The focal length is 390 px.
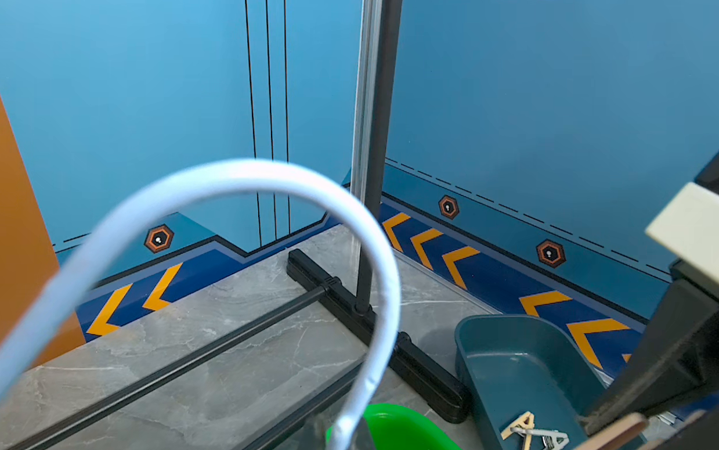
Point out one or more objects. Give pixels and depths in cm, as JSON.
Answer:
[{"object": "blue bin", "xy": [505, 351], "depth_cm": 61.3}]

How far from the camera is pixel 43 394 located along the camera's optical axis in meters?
0.491

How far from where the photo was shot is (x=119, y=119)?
506 millimetres

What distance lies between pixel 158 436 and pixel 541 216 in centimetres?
63.2

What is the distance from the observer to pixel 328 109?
0.783 m

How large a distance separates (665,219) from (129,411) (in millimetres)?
570

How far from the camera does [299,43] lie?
26.42 inches

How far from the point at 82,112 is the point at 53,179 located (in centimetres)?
8.8

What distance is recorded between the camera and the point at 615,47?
528mm

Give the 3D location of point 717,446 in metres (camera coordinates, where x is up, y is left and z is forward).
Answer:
(-0.081, -0.140, 0.163)

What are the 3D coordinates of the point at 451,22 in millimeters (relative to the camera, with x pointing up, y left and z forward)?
(323, -155, 668)

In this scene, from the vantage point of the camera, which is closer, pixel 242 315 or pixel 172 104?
pixel 172 104

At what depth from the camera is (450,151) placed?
748 mm

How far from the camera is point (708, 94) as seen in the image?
0.481 metres

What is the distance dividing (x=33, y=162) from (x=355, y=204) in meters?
0.557

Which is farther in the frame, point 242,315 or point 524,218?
point 524,218

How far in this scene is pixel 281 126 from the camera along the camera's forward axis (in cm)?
70.9

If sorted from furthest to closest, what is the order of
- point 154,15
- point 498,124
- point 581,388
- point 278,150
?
point 278,150
point 498,124
point 581,388
point 154,15
